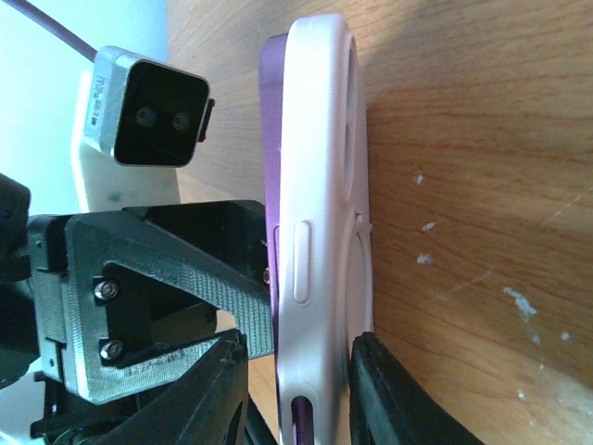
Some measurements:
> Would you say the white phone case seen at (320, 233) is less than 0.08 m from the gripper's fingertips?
Yes
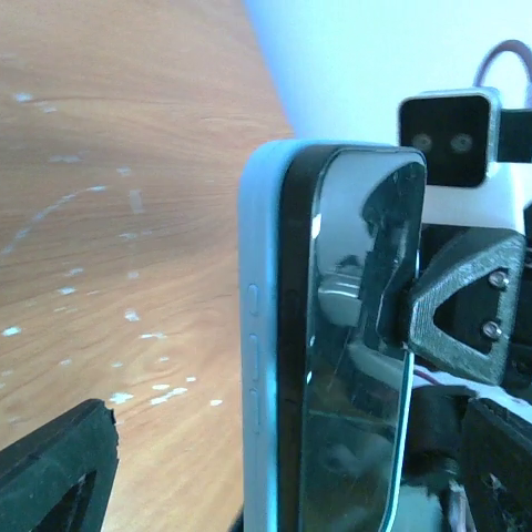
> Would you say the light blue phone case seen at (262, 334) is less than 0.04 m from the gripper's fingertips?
Yes
